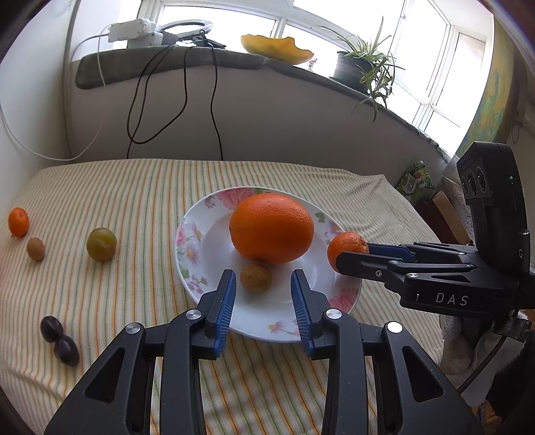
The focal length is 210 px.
Set the gripper width for the brown round kiwi-like fruit at (255, 277): how wide is it in inches?
Answer: 1.0 inches
How wide is the big orange at (272, 228) from the gripper's point of view in inches?
Answer: 2.9 inches
distance from camera to the brown round kiwi-like fruit at (255, 277) in inches?
Answer: 6.4 inches
Checking: how far is the green-and-orange striped cloth at (264, 388) from my camera right now in inches?
Answer: 4.5 inches
